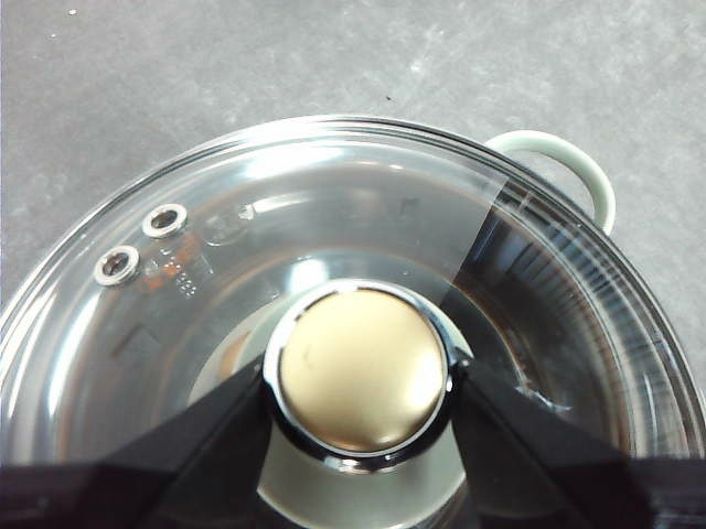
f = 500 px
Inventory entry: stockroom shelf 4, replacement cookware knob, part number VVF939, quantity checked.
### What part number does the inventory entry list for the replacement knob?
VVF939

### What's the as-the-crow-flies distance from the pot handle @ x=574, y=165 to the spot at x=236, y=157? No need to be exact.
around 16cm

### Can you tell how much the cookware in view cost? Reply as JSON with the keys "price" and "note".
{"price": null, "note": "can't tell the price from the photo"}

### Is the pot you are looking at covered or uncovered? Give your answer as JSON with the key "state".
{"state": "covered"}

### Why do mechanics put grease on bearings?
Grease reduces friction and wear between the moving parts.

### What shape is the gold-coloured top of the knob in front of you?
Round, like a disc

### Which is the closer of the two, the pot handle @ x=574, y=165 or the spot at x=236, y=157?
the spot at x=236, y=157

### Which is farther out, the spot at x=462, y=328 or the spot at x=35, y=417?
the spot at x=462, y=328

